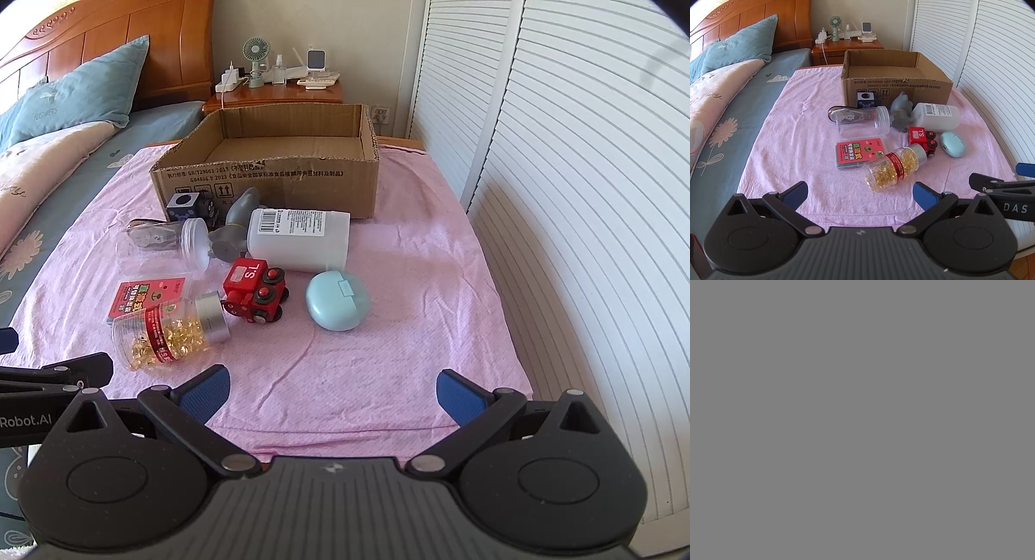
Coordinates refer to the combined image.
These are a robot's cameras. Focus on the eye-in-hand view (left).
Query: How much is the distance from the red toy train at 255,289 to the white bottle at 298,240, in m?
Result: around 0.052 m
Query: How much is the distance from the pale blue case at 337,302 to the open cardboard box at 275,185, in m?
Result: around 0.147 m
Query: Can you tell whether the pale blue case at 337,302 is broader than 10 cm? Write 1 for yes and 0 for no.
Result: 0
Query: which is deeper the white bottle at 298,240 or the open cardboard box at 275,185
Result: the open cardboard box
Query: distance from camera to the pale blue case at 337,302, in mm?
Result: around 254 mm
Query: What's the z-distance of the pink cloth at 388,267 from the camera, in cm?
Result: around 31.2 cm
